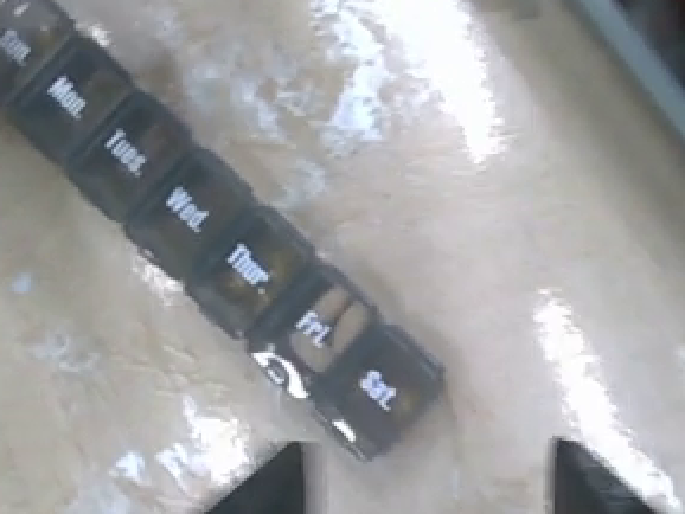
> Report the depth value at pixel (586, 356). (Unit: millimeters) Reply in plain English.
The range from the camera to pixel (586, 356) is 305 mm.
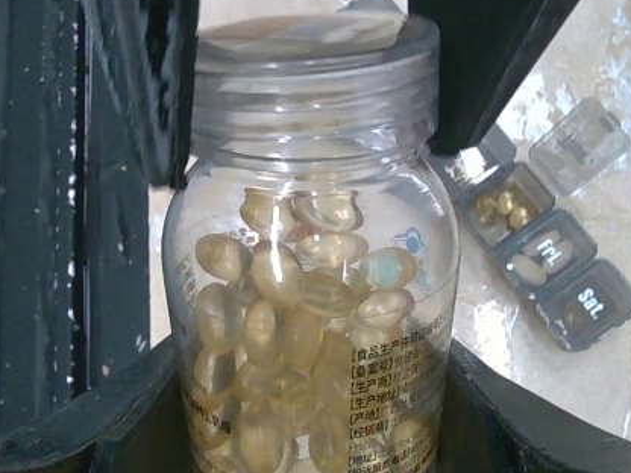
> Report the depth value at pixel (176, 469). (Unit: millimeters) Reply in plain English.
The range from the camera to pixel (176, 469) is 110 mm.
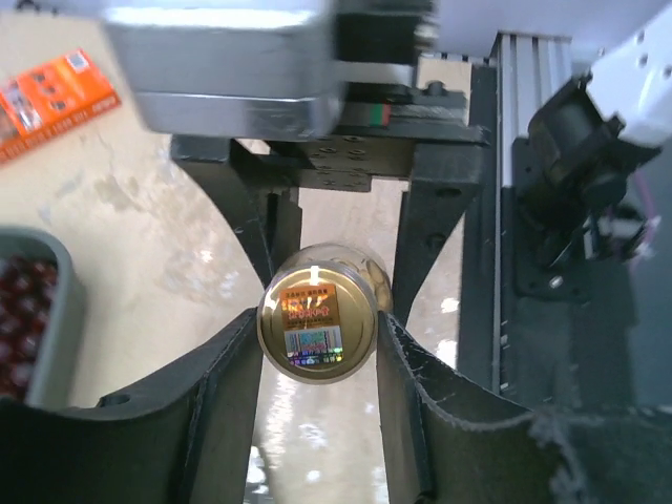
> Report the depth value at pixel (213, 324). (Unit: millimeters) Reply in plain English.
The range from the camera to pixel (213, 324) is 387 mm.
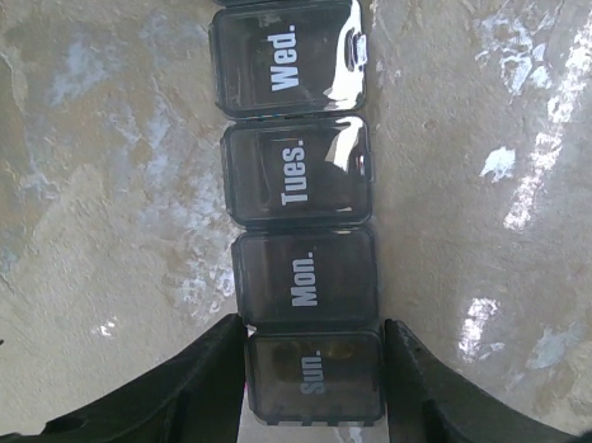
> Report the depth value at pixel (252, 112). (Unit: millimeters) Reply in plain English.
The range from the camera to pixel (252, 112) is 133 mm.
